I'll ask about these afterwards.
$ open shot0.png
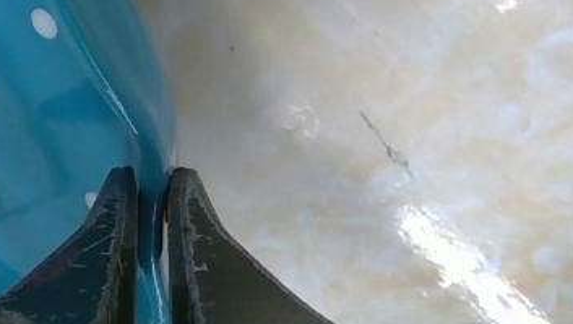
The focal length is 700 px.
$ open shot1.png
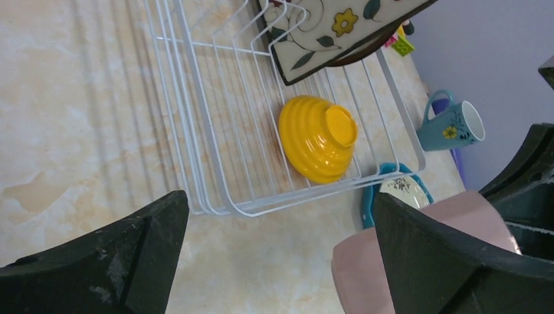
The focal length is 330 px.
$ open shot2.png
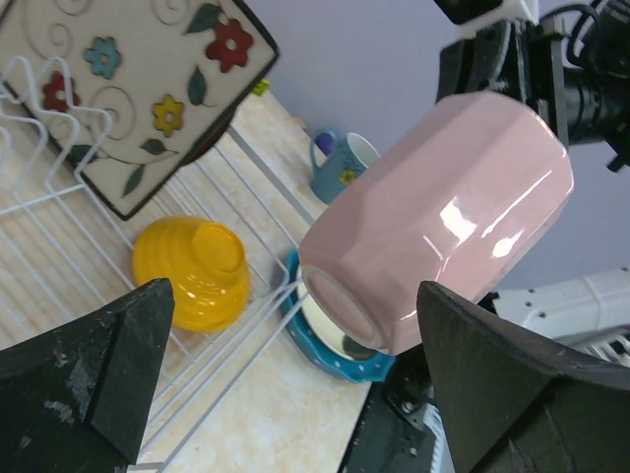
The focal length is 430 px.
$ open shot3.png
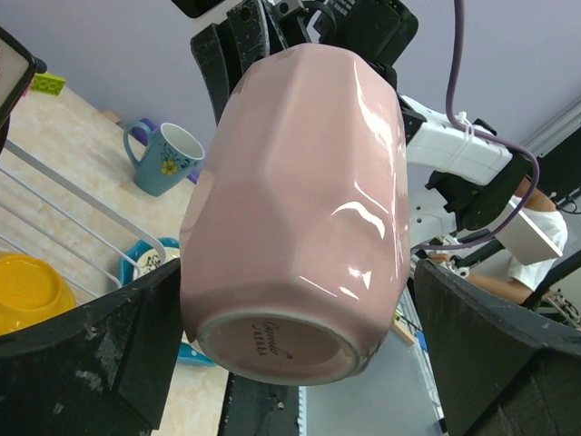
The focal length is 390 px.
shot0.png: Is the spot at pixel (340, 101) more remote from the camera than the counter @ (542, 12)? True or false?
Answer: True.
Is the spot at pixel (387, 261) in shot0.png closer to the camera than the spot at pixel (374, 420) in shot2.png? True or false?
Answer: True.
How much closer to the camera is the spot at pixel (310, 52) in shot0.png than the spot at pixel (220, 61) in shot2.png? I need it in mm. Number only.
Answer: 148
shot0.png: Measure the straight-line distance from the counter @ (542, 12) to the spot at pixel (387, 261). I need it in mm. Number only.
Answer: 98
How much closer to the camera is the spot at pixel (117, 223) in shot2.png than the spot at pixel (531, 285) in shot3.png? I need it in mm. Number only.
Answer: 972
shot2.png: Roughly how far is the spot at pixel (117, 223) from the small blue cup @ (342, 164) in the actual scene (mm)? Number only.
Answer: 355
